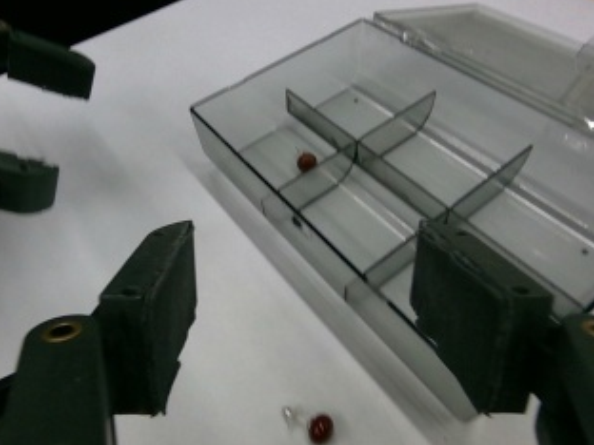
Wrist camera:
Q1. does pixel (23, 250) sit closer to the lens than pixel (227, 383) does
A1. no

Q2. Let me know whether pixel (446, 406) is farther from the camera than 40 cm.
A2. no

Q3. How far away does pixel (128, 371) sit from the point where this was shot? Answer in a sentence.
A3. The range from the camera to pixel (128, 371) is 6.6 cm.

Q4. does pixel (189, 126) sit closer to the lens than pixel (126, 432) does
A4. no

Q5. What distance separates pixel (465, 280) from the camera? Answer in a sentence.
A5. The estimated depth of pixel (465, 280) from the camera is 7.8 cm.

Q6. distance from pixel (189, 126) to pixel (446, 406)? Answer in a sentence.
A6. From pixel (189, 126) to pixel (446, 406) it is 21.6 cm.

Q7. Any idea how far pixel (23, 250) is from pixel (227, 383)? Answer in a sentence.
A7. The distance of pixel (23, 250) from pixel (227, 383) is about 14.0 cm.

